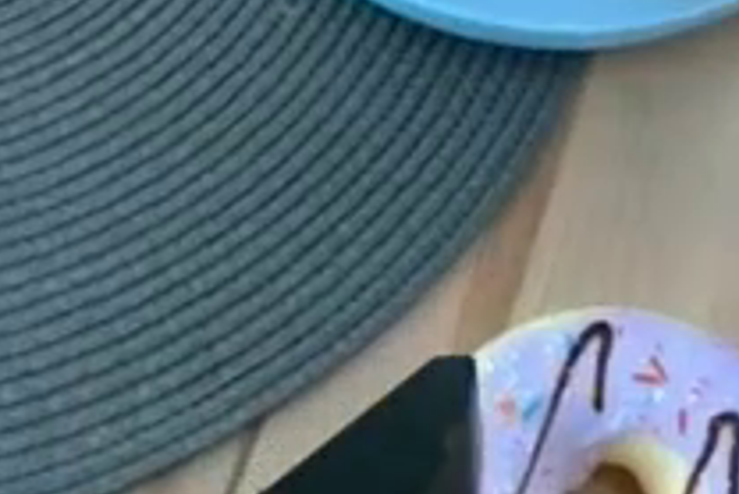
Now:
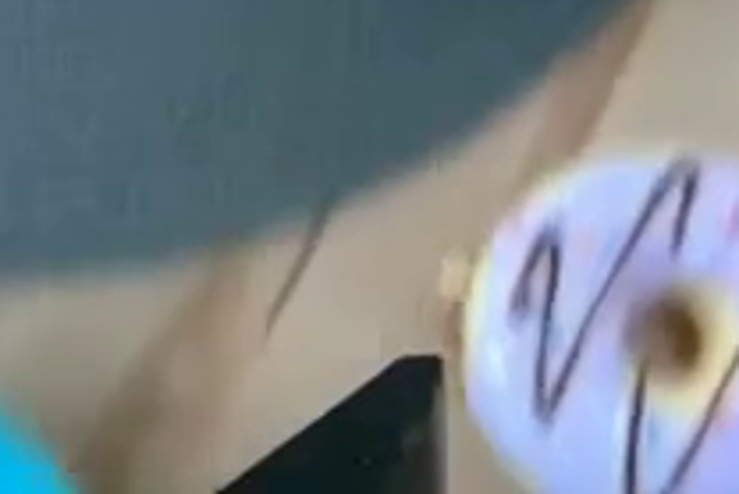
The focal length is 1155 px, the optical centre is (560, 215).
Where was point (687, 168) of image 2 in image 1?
[600, 324]
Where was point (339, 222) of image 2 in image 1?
[271, 430]
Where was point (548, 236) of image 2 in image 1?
hidden
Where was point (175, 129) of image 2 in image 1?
[96, 368]
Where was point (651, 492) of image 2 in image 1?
out of view
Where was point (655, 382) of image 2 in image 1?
out of view
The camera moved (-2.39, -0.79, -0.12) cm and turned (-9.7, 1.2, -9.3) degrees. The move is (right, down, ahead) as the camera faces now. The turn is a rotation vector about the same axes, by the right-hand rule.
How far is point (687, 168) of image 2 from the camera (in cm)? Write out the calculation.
In image 1: (600, 324)
Lens distortion: small
Corrected for the turn = (600, 324) rotated by (9.7, -1.2, 9.3) degrees = (574, 132)
Disparity in x = 574 − 687 = -113 px
Pixels from centre = 574 − 560 = 14 px
Depth = (focal length × move right − pixels from centre × move ahead) ÷ disparity = (1155 × (-2.39) − 14 × (-0.12)) ÷ (-113) = (-2760.45 − (-1.68)) ÷ (-113) = -2758.77 ÷ (-113) = 24.4 cm
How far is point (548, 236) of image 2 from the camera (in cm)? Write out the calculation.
In image 1: hidden, so can't triangulate
Depth ≈ 23.5 cm
